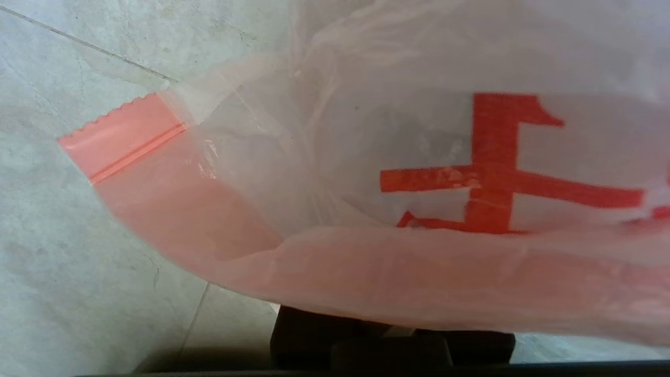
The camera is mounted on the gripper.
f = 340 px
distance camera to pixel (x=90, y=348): 56 centimetres
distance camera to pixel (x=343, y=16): 25 centimetres
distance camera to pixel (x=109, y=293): 49 centimetres
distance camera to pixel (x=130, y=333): 54 centimetres
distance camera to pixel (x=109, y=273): 47 centimetres
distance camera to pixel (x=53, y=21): 29 centimetres
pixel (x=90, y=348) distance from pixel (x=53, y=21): 51 centimetres
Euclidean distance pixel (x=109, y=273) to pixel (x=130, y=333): 13 centimetres
